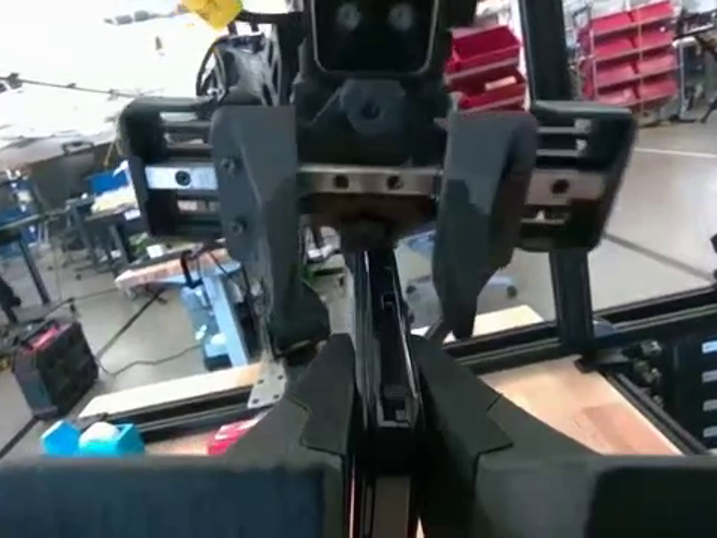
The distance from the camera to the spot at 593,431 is 52.1 cm.
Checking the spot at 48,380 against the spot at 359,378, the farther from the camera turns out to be the spot at 48,380.
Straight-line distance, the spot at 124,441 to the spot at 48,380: 273.9 cm.
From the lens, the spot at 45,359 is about 284.0 cm away.
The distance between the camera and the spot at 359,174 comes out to 17.8 cm.
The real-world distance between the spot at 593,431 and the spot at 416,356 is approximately 51.4 cm.
